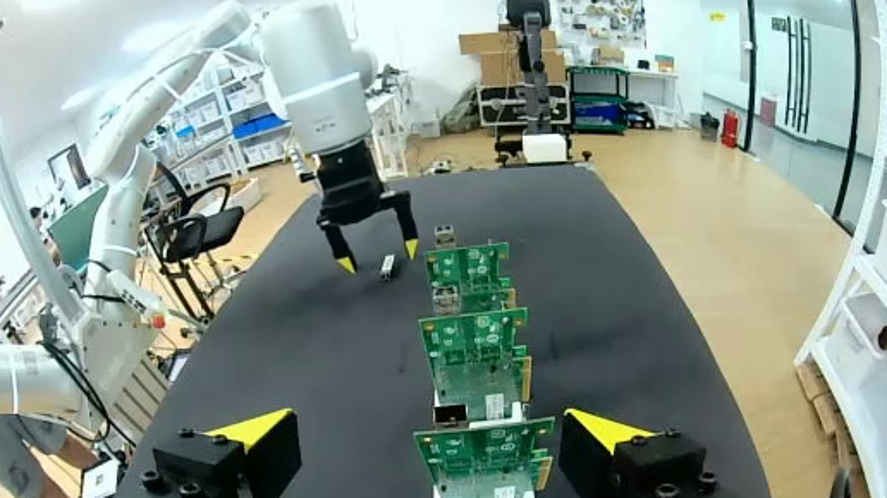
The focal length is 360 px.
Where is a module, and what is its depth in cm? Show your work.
Location: (478, 364)
Endpoints: (432, 372), (529, 361)
Size in pixels = √((529 − 432)² + (372 − 361)²) = 98 px
True size ≈ 6.6 cm
Distance = focal length × true size / size in pixels = 360 × 6.6 / 98 = 24.2 cm
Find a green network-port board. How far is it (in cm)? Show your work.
Location: (468, 270)
Endpoints: (429, 284), (501, 275)
Size in pixels = √((501 − 429)² + (284 − 275)²) = 73 px
True size ≈ 5.8 cm
Distance = focal length × true size / size in pixels = 360 × 5.8 / 73 = 28.6 cm
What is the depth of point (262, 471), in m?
0.074
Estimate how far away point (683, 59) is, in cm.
298.2
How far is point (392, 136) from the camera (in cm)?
256.6
